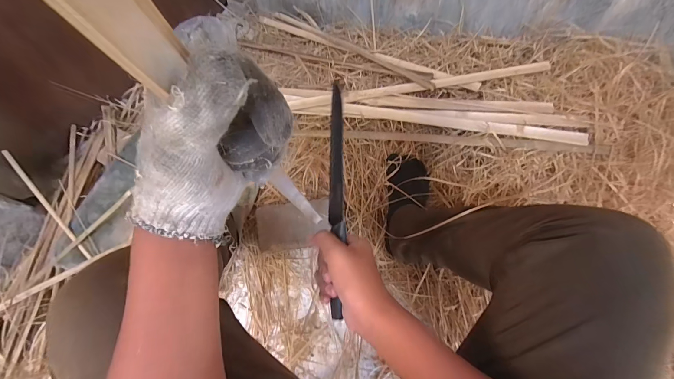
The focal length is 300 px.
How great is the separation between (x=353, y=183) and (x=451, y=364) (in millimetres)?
482

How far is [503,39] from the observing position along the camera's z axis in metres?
0.716

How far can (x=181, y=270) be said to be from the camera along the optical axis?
0.674 ft

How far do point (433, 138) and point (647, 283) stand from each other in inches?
18.23

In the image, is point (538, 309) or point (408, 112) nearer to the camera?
point (538, 309)

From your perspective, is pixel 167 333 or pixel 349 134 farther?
pixel 349 134

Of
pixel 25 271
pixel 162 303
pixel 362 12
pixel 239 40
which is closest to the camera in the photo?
pixel 162 303

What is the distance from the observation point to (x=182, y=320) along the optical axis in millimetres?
204

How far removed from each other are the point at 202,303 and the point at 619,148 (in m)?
0.771

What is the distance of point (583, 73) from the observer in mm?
627

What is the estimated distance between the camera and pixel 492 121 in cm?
64.6

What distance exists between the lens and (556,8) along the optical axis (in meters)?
0.635

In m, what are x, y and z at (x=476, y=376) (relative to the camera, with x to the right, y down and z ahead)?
(0.130, 0.175, 0.276)

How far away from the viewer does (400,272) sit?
2.288 ft

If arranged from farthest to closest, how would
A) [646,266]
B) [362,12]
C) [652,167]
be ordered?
1. [362,12]
2. [652,167]
3. [646,266]

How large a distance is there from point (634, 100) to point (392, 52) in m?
0.532

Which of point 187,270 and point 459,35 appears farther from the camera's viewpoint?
point 459,35

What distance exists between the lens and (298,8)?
98.2 cm

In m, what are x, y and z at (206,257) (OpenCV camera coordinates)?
(-0.097, 0.051, 0.221)

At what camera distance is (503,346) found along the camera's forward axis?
0.318m

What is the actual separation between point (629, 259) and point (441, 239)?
0.840 ft

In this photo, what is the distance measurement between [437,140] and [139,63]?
63.7cm

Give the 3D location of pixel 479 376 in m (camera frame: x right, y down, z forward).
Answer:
(0.134, 0.176, 0.278)
